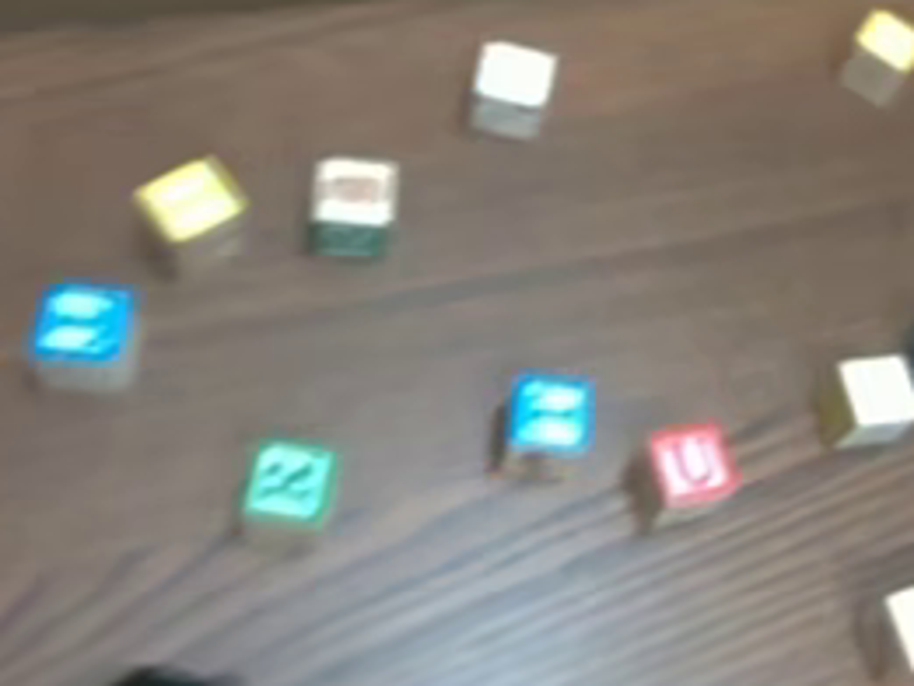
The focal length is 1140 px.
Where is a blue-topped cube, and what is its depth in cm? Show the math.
Pixel: (85, 320)
Edge pixels: (29, 337), (138, 337)
Apparent size = 138 − 29 = 109 px
True size ≈ 3.8 cm
Distance = focal length × true size ÷ apparent size = 1140 × 3.8 ÷ 109 = 39.7 cm
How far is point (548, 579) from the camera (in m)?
0.45
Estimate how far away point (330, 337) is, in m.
0.48
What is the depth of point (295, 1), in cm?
55.8
